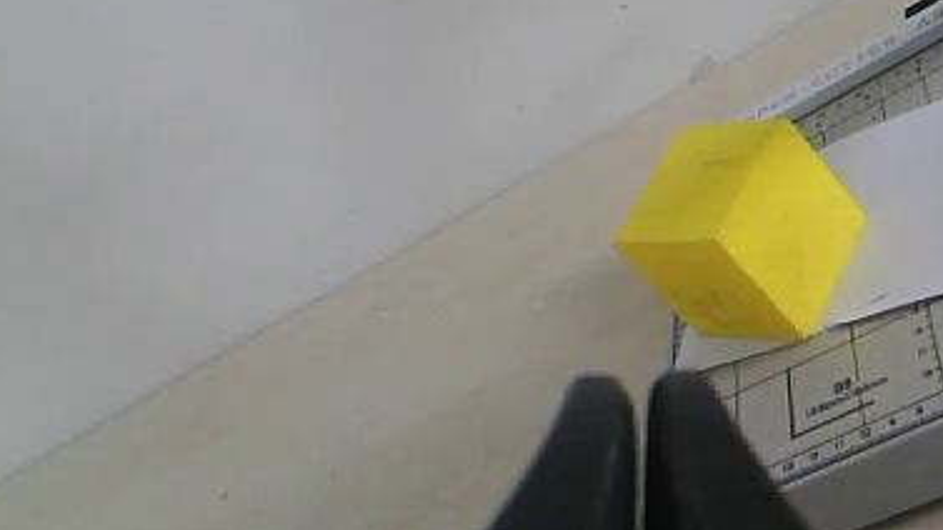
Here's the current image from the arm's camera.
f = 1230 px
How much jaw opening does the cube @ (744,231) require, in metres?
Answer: 0.083 m
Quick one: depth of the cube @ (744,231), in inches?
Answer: 17.4 in
